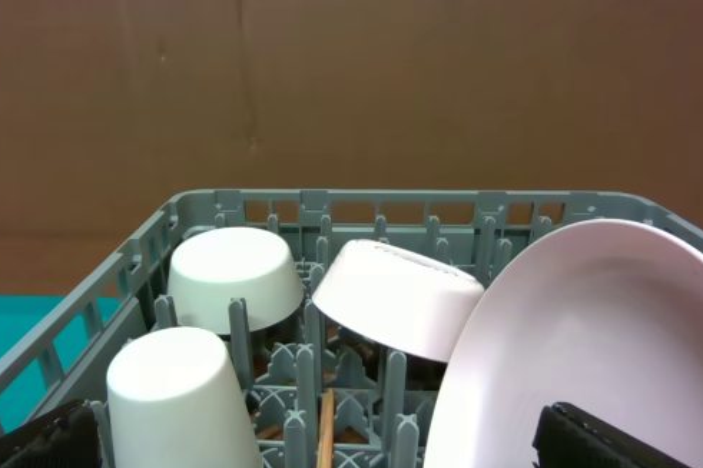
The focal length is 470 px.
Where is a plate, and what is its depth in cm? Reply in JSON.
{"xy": [616, 328], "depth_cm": 17.6}
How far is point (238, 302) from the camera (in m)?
0.324
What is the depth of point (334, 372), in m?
0.371
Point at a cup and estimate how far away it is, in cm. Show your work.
Location: (183, 437)
Edges: (112, 431), (248, 416)
Apparent span = sqrt((248 - 112)**2 + (431 - 416)**2) = 137 px
True span ~ 6.4 cm
Depth = focal length * true span / apparent span = 470 * 6.4 / 137 = 22.0 cm
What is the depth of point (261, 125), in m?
0.582
